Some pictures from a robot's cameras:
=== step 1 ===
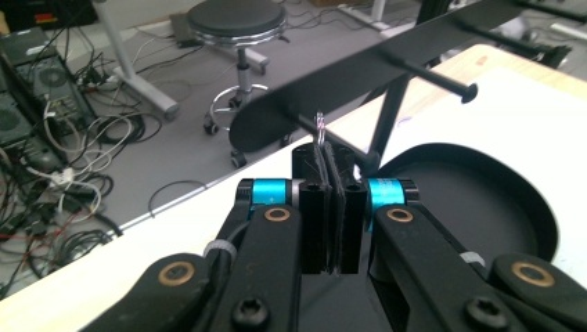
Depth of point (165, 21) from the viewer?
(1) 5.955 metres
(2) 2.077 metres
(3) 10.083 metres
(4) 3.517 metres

2

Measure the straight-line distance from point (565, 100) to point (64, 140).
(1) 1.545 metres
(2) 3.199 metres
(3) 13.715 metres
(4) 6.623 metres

1

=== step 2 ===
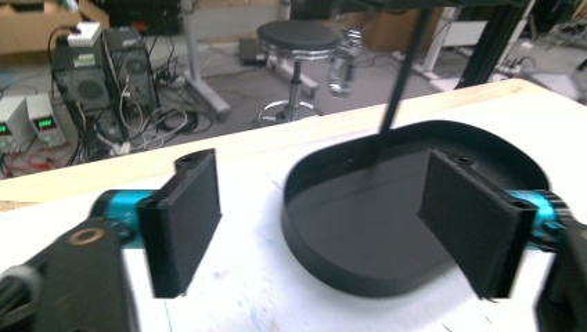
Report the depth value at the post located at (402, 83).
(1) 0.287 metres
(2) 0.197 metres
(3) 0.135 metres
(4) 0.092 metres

1

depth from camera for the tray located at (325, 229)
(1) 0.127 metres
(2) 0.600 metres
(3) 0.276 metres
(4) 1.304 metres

3

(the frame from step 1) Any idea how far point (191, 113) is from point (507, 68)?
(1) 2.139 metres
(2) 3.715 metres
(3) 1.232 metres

3

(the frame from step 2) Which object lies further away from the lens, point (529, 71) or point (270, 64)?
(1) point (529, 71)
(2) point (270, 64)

1

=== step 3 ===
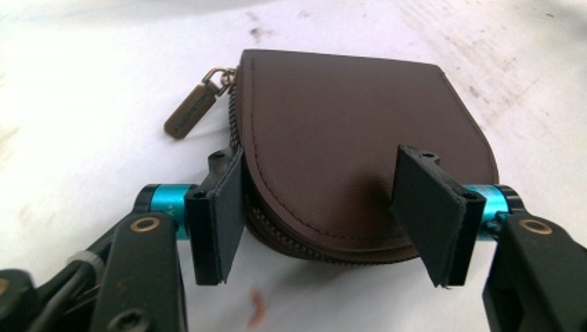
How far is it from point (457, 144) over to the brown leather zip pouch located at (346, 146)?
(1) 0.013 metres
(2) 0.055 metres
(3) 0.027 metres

2

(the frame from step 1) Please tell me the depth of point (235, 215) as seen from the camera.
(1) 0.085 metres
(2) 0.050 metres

1

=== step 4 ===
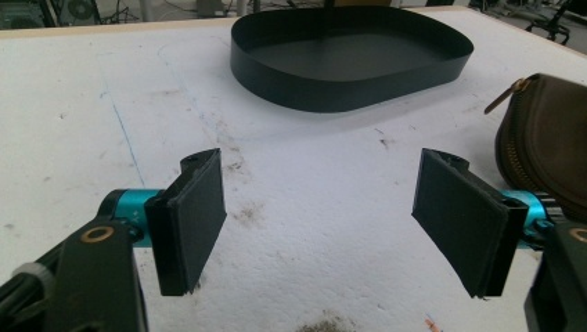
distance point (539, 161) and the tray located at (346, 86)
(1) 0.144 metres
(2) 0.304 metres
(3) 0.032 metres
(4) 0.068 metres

1

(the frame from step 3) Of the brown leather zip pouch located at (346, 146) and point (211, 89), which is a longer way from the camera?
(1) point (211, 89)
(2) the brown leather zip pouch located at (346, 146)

1

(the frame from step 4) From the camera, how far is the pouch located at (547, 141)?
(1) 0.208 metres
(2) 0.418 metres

1

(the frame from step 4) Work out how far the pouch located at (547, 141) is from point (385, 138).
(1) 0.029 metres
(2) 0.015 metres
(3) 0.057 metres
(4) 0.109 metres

4

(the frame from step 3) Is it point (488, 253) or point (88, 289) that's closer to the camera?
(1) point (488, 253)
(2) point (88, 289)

2

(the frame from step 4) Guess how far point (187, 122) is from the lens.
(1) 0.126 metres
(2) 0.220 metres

2

